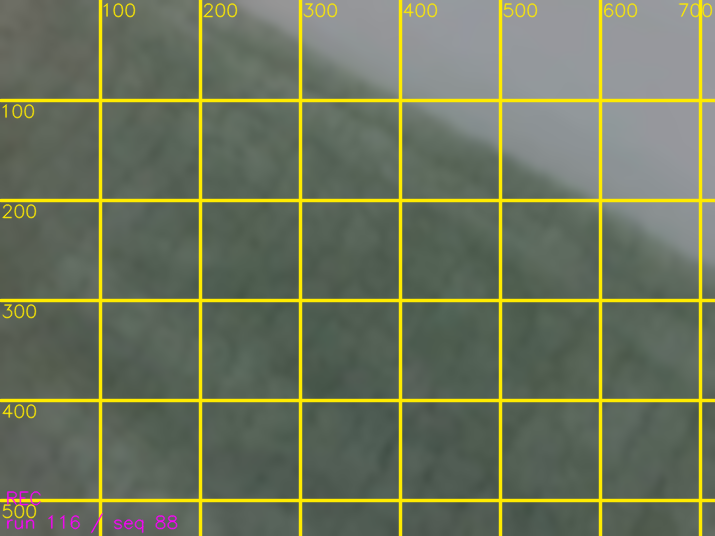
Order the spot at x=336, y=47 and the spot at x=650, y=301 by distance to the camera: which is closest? spot at x=650, y=301
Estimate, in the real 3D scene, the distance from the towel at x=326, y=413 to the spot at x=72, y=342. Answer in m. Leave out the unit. 0.051
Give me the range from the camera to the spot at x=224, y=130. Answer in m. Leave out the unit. 0.249
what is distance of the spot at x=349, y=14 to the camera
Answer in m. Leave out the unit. 0.273
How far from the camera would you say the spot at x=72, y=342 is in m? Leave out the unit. 0.230
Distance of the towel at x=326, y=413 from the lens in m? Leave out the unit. 0.217
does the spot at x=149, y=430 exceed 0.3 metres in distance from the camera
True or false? False.
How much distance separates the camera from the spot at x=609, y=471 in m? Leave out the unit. 0.204
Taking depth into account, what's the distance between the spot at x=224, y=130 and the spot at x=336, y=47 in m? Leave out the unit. 0.037
